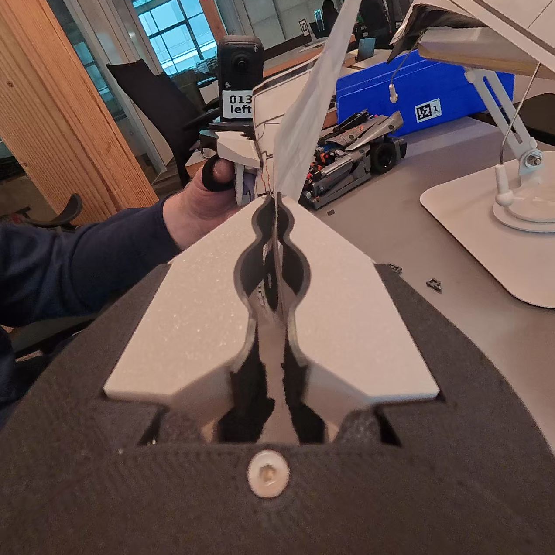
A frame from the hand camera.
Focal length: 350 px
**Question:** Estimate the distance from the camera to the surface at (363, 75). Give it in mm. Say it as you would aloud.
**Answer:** Seven hundred fourteen millimetres.

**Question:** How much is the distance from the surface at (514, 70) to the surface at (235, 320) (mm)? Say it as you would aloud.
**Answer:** Two hundred sixty-four millimetres.

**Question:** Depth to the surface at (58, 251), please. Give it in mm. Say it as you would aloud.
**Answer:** Four hundred sixty-one millimetres.

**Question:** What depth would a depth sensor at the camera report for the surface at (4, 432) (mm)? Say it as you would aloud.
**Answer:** Sixty-two millimetres.

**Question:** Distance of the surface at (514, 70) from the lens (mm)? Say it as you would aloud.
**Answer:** Two hundred nineteen millimetres.

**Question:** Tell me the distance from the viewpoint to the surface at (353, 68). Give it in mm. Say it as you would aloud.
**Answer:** One thousand two hundred forty-three millimetres.

